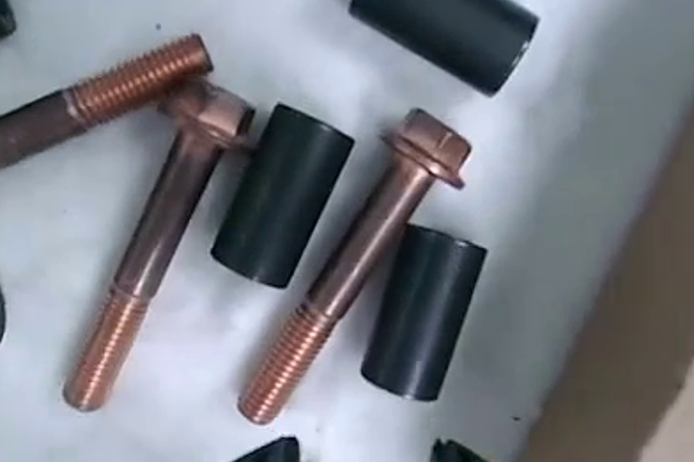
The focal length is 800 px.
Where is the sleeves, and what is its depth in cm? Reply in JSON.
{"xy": [280, 197], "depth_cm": 15.6}
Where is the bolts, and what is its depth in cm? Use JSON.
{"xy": [151, 250], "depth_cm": 16.3}
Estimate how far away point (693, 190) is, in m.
0.15
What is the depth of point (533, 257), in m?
0.17
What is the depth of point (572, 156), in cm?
16.9
